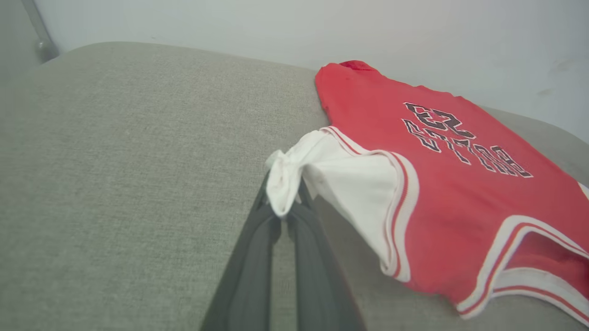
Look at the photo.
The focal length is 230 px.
Tell which is farther away: point (x=236, y=106) or point (x=222, y=48). Point (x=222, y=48).
Tell which is farther away: point (x=221, y=78) or point (x=230, y=41). Point (x=230, y=41).
Tell which is farther away: point (x=492, y=123) or point (x=474, y=270). Point (x=492, y=123).
What's the z-distance of point (x=470, y=89) from the camera? About 0.634 meters.
